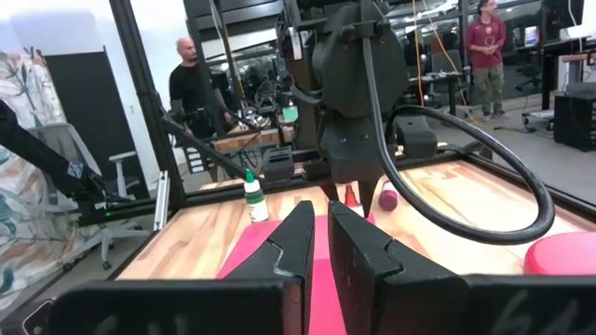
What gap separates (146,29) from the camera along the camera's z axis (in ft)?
11.176

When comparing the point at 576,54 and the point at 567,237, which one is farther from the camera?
the point at 576,54

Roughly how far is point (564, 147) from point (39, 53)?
523.0 cm

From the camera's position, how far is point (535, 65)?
14.180ft

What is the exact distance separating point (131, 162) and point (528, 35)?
16.756ft

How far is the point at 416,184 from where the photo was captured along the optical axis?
654 millimetres

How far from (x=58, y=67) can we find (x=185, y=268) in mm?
3281

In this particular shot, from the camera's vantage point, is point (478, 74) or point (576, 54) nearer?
point (576, 54)

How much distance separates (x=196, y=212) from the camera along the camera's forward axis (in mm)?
747

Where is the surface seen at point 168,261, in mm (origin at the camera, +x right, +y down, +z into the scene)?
(-225, 168, 532)

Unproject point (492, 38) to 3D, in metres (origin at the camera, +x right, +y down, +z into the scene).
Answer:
(2.603, -1.684, 3.971)

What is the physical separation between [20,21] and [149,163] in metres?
1.777

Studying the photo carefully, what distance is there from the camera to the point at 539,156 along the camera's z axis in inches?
114.91

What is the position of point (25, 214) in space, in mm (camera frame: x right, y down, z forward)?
(-2193, 398, 2432)

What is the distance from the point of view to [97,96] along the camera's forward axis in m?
3.014

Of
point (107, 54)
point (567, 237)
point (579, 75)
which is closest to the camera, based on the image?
point (567, 237)

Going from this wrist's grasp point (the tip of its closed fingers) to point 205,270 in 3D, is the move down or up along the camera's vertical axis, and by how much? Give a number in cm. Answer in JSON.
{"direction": "down", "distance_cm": 14.8}

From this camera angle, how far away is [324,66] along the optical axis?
214 mm

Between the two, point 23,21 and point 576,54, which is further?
point 576,54

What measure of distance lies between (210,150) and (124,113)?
2941 millimetres

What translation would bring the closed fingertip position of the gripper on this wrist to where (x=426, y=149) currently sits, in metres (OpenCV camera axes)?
(0.123, -0.035, 0.199)

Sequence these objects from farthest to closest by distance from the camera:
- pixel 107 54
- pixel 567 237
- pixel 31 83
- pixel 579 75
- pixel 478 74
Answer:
1. pixel 478 74
2. pixel 579 75
3. pixel 107 54
4. pixel 31 83
5. pixel 567 237

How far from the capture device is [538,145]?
3.208 metres

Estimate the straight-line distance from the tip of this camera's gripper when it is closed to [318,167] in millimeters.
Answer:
213

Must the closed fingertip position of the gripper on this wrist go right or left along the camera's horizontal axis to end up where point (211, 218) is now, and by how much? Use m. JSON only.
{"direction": "left", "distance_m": 0.203}

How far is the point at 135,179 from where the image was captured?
3165 mm

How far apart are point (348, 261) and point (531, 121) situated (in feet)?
15.977
